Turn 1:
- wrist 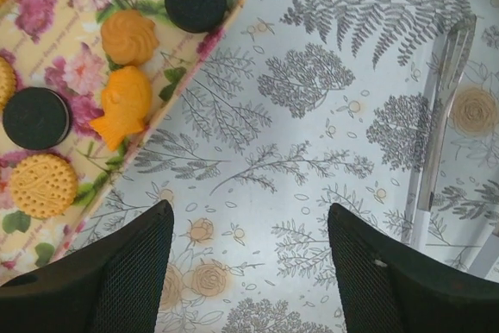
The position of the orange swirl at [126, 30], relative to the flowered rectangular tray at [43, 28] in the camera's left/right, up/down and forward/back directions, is 2.7 inches right, 0.2 inches down and 0.4 inches back.
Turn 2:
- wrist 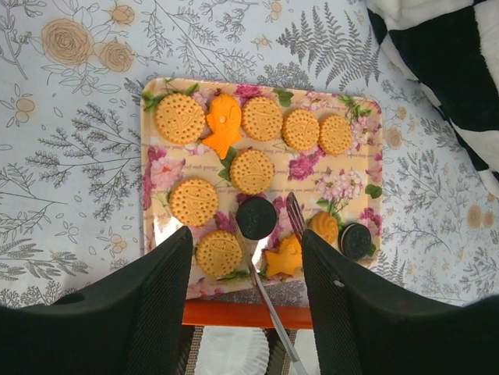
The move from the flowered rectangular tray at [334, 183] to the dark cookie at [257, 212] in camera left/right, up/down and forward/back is 3.8 inches left, 1.3 inches down and 2.3 inches back.
